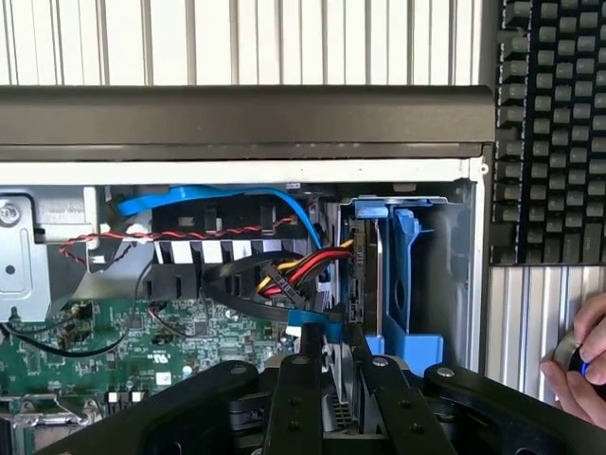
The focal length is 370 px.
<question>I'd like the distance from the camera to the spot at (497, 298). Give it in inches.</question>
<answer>about 14.6 in</answer>
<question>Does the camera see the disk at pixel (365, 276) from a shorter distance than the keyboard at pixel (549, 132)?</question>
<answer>yes</answer>
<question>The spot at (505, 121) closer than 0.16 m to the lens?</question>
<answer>no</answer>
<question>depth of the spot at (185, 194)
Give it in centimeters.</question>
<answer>about 18.6 cm</answer>
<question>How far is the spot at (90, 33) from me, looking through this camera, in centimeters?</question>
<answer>about 33.5 cm</answer>
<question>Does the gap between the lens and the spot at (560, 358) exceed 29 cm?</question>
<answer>yes</answer>
